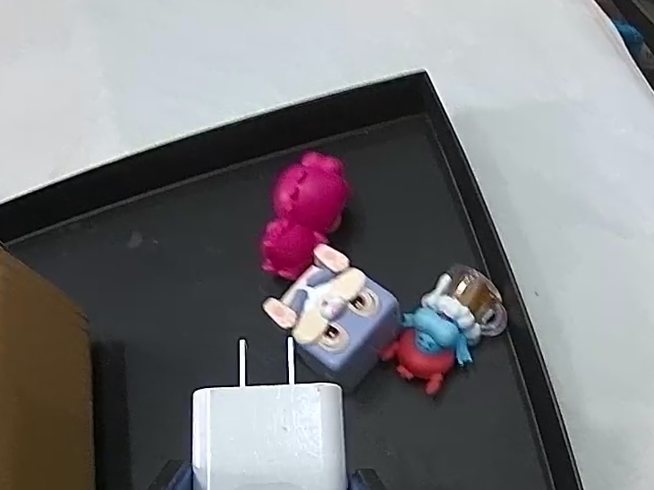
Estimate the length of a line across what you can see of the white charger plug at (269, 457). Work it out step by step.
Real span ≈ 3.0 cm
Edges: (192, 459), (345, 457)
Span in pixels = √((345 - 192)² + (459 - 457)²) = 153 px
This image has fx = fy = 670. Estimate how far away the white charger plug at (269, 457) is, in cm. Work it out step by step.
Distance = focal length × real span / span in pixels = 670 × 3.0 / 153 = 13.1 cm
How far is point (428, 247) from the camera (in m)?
0.321
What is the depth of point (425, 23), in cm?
39.6
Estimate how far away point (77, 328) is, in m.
0.304
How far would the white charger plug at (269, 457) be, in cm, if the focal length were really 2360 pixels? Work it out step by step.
Distance = focal length × real span / span in pixels = 2360 × 3.0 / 153 = 46.3 cm
